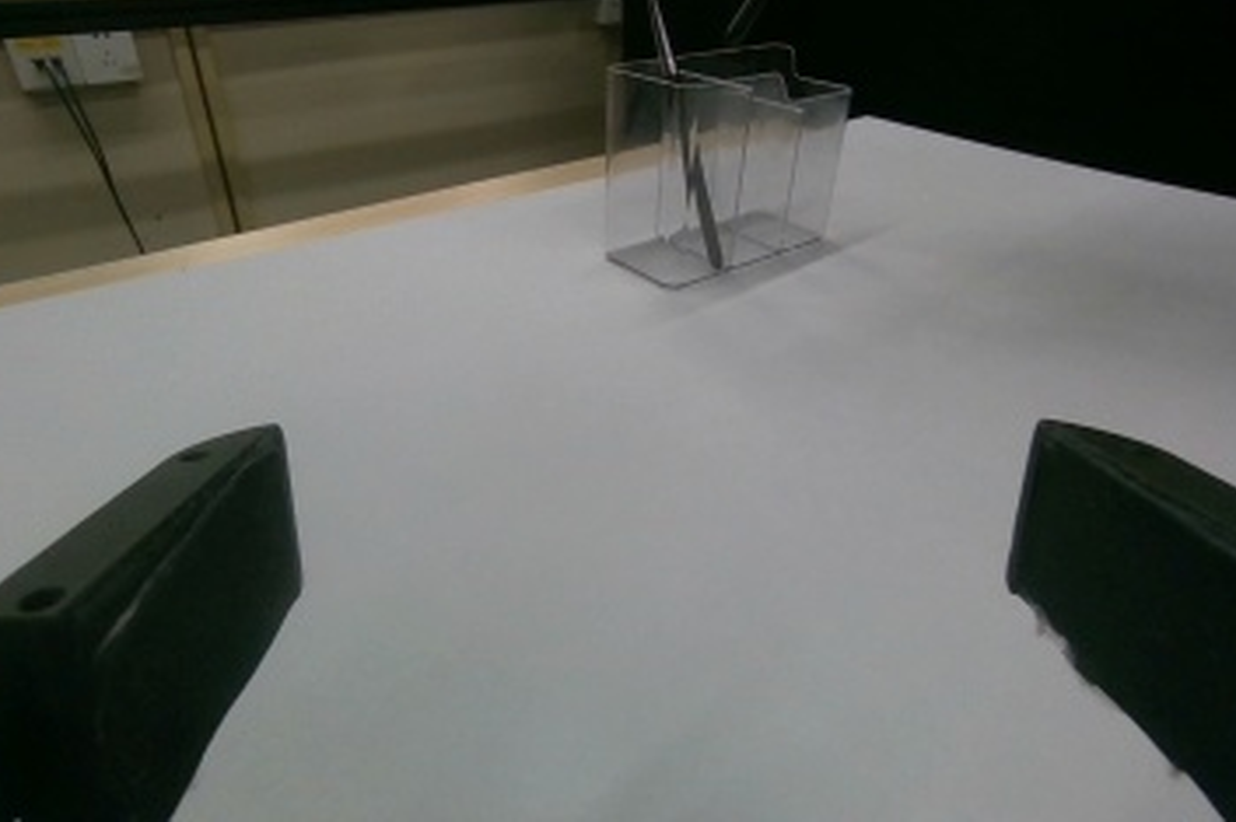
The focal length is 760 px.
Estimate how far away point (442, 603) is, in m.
0.219
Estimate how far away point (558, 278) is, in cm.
40.6
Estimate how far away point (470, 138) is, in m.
1.649
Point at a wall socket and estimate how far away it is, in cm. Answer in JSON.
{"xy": [99, 57], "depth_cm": 119.3}
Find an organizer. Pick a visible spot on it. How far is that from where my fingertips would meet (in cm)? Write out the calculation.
Where the fingertips would meet: at (643, 453), depth ≈ 11.4 cm
Organizer: at (723, 131), depth ≈ 35.9 cm
Ahead = object depth - fingertip depth = 35.9 - 11.4 = 24.5 cm
Right of the fingertips ≈ 5.9 cm
Down from the fingertips ≈ -13.7 cm
Distance = √(ahead² + right² + down²) = √(24.5² + 5.9² + (-13.7)²) = 28.7 cm
